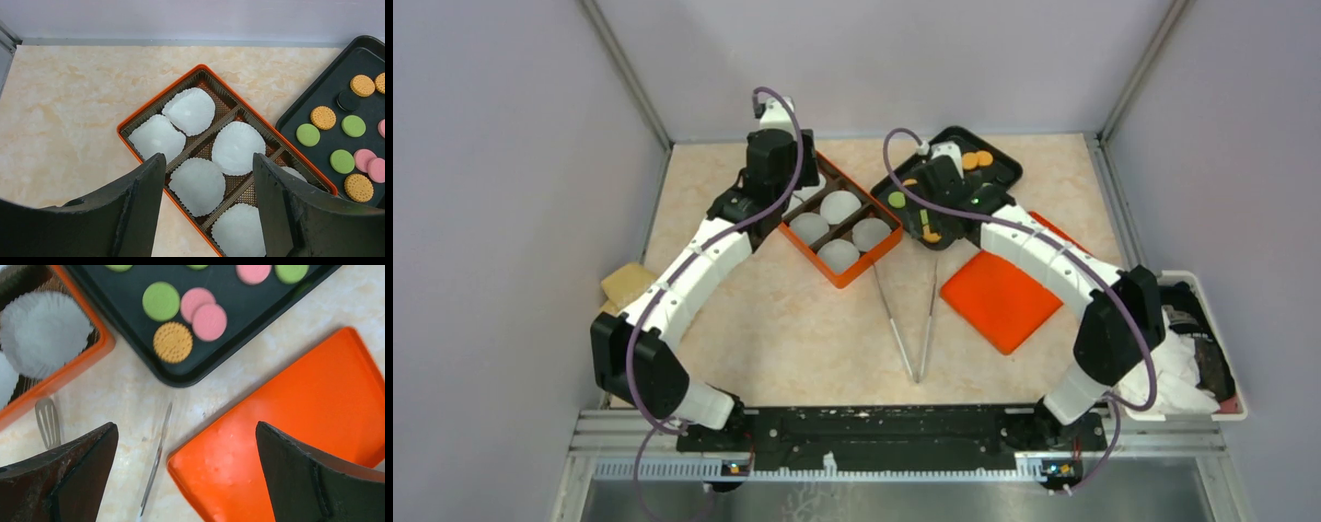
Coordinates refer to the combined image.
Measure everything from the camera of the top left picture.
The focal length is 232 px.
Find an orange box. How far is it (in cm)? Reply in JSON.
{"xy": [160, 97], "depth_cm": 40.6}
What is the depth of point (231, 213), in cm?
38.3
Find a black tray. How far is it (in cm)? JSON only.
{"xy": [326, 80], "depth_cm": 49.0}
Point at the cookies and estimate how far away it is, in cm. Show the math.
Location: (353, 126)
Edges: (344, 117), (362, 135)
Size in pixels = √((362 − 344)² + (135 − 117)²) = 25 px
Real size ≈ 4.7 cm
Depth = focal length × real size ÷ size in pixels = 232 × 4.7 ÷ 25 = 43.6 cm
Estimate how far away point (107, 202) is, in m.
0.07
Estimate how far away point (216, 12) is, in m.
0.46
